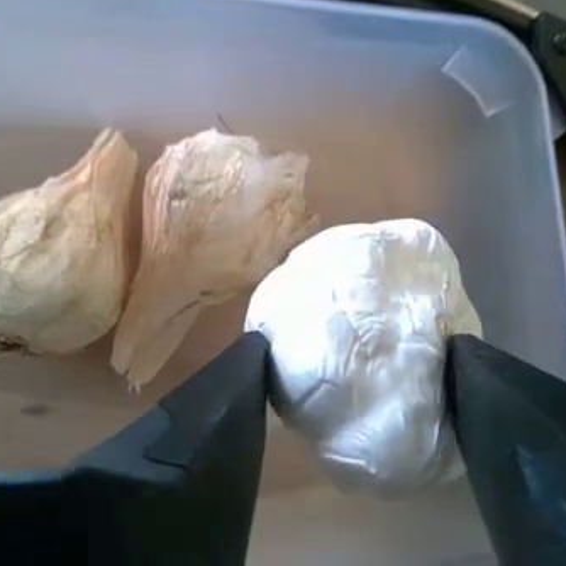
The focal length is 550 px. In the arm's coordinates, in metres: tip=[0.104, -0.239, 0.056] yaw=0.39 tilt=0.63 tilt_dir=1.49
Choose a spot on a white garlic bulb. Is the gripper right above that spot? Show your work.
White garlic bulb: pixel (365, 343)
Where the gripper would land: (368, 356)
Gap right in the picture ~ -0.006 m
Gap up in the picture ~ 0.001 m
Picture right, in the arm's axes = (cos(yaw), sin(yaw)) = (cos(0.39), sin(0.39)) = (0.925, 0.380)
Picture up, in the arm's axes = (-sin(yaw), cos(yaw)) = (-0.380, 0.925)
Move = gap right * picture right + gap up * picture up = -0.006 * (0.925, 0.380) + 0.001 * (-0.380, 0.925) = (-0.006, -0.001) m
Goal = tip + move = (0.104, -0.239) + (-0.006, -0.001) = (0.098, -0.240) m
Length of the move = sqrt((-0.006)**2 + (-0.001)**2) = 0.006 m
Lined up (within 0.02 m)? 0.006 < 0.02, so yes
